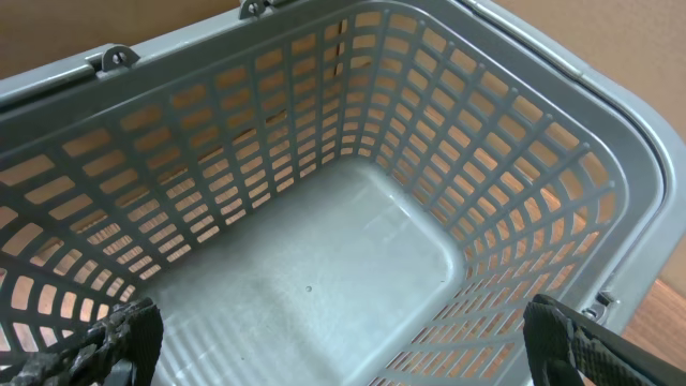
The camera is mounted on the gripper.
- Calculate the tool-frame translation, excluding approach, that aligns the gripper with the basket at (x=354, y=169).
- Right by 15 mm and down by 108 mm.
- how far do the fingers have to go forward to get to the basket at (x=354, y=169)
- 369 mm.
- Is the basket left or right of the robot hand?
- Right.
